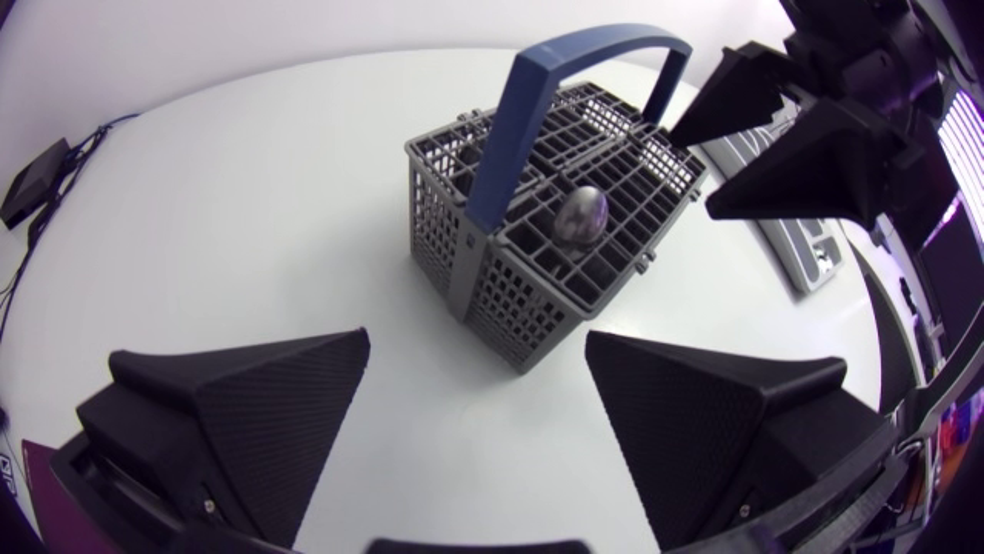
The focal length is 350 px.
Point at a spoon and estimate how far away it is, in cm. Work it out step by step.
Pixel: (581, 216)
Endpoints: (564, 249), (599, 189)
Size in the image = √((599 − 564)² + (249 − 189)²) = 69 px
True size ≈ 3.5 cm
Depth = focal length × true size / size in the image = 350 × 3.5 / 69 = 17.8 cm
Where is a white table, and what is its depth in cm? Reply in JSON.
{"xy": [231, 200], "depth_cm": 30.1}
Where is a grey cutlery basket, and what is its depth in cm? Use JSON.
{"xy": [446, 231], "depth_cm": 21.8}
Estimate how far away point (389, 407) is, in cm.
22.5
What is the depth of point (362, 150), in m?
0.368
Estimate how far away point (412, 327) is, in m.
0.264
